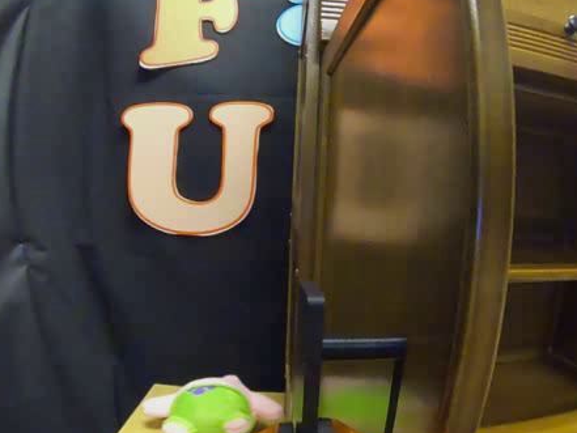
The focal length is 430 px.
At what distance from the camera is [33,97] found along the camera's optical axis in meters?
0.812

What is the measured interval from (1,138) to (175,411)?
28.99 inches

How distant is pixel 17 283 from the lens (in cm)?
77.3

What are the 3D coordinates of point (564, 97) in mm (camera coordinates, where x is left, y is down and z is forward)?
(-310, -158, 383)

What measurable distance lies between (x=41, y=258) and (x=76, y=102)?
425 millimetres

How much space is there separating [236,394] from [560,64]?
28.39 inches

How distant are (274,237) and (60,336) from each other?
579 mm

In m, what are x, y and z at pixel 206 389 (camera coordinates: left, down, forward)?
(0.142, 0.331, 0.646)

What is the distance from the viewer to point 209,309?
0.950 m

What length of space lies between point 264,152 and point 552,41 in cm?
65.5

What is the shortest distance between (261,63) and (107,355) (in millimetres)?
880

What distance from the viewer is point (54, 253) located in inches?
33.51

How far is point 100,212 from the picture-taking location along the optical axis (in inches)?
35.95

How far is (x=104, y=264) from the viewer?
3.034ft

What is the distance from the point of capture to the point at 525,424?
0.490 meters

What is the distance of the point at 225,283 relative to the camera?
94.4cm

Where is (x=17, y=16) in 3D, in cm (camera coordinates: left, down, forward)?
(67.2, -57.2, 76.7)

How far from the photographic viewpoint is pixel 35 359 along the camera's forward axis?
2.576 feet
